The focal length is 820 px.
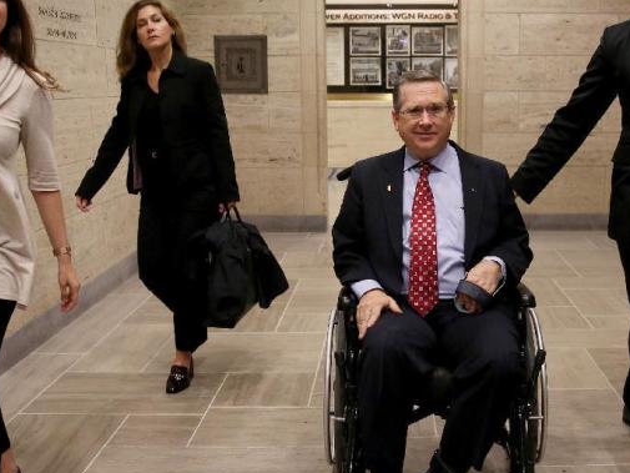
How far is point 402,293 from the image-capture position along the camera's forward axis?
2419 millimetres

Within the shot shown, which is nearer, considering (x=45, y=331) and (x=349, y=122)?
(x=45, y=331)

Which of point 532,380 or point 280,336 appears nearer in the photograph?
point 532,380

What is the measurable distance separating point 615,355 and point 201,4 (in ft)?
15.9

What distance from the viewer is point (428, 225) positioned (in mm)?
2405

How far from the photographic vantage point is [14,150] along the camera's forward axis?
230 cm

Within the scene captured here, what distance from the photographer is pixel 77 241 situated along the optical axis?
4944mm

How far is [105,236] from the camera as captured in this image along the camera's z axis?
5.44m

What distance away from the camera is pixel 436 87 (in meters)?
2.38

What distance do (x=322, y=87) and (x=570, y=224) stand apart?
8.40 ft

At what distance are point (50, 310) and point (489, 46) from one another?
436 centimetres

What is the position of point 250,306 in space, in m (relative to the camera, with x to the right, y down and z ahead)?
(-0.25, 0.28, 3.31)

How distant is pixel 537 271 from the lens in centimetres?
571

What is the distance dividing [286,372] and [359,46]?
8716 millimetres

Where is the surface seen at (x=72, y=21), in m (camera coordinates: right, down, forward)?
(-1.37, -1.23, 4.87)

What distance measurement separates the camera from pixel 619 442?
294 centimetres

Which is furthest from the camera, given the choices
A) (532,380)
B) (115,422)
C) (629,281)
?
(115,422)

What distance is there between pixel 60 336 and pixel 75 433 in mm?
1376

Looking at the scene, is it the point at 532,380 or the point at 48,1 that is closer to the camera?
the point at 532,380

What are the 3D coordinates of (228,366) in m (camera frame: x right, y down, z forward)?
(-0.40, 0.62, 3.94)

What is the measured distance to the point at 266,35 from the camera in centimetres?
717

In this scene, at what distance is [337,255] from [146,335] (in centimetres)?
228

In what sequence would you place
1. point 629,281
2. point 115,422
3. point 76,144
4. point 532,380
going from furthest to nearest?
1. point 76,144
2. point 115,422
3. point 629,281
4. point 532,380
